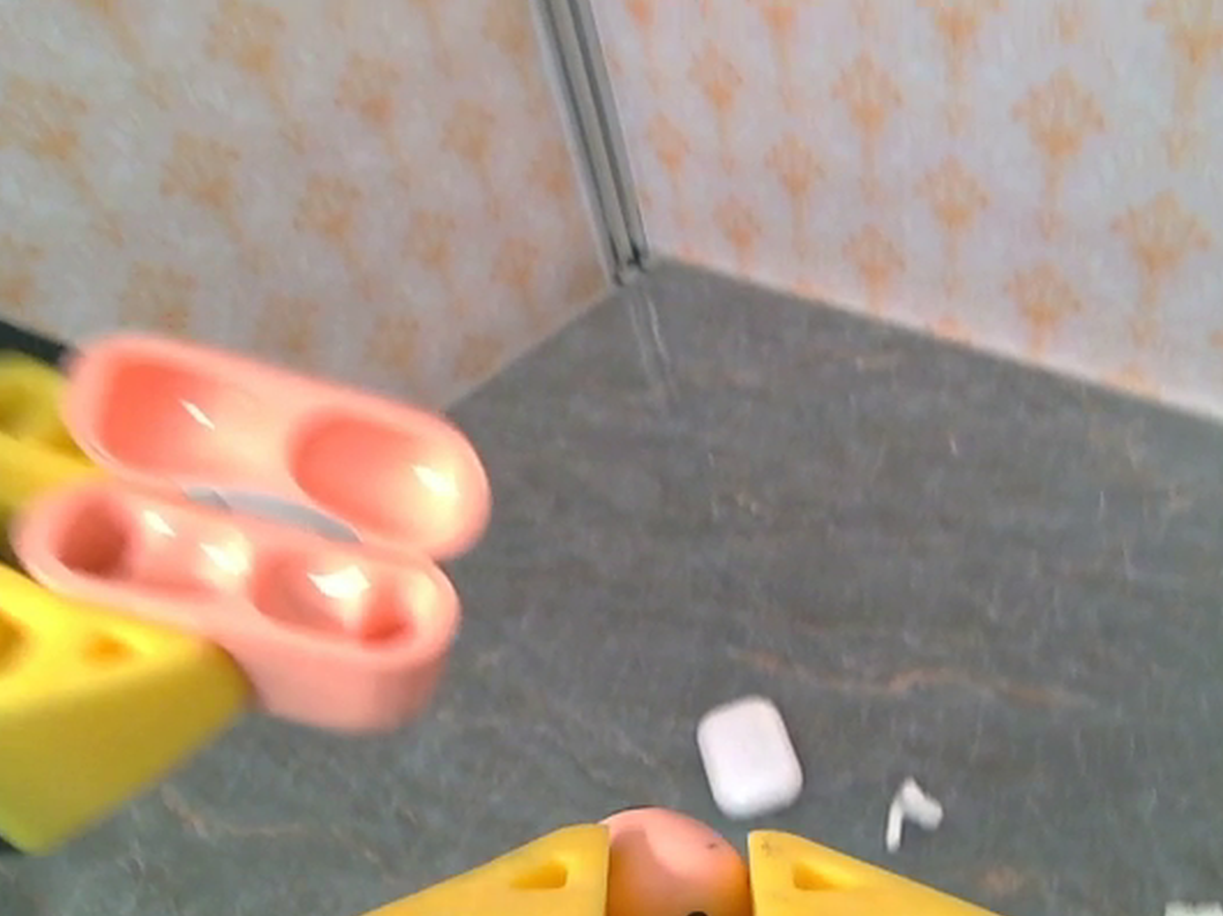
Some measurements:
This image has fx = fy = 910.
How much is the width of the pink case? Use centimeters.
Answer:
Approx. 5 centimetres.
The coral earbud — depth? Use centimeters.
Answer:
Approx. 8 centimetres.
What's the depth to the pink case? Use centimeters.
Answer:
Approx. 14 centimetres.
